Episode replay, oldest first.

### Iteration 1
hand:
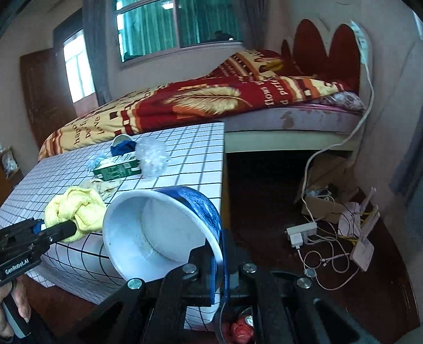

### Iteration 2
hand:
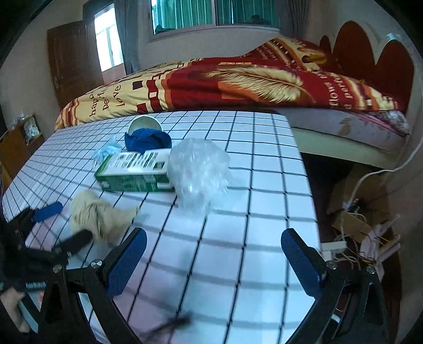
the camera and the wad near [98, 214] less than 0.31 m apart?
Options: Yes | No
Yes
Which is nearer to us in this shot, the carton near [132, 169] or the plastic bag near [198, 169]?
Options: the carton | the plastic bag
the plastic bag
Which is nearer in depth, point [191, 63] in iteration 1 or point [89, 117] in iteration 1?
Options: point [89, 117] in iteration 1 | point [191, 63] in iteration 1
point [89, 117] in iteration 1
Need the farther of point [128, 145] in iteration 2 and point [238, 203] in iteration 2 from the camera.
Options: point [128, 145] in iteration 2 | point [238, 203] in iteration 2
point [128, 145] in iteration 2
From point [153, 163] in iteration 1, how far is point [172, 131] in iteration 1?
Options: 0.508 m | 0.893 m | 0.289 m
0.289 m
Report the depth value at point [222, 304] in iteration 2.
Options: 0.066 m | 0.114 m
0.114 m
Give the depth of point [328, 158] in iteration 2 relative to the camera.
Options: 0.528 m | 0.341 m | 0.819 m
0.528 m
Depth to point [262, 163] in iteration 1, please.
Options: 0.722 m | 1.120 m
1.120 m
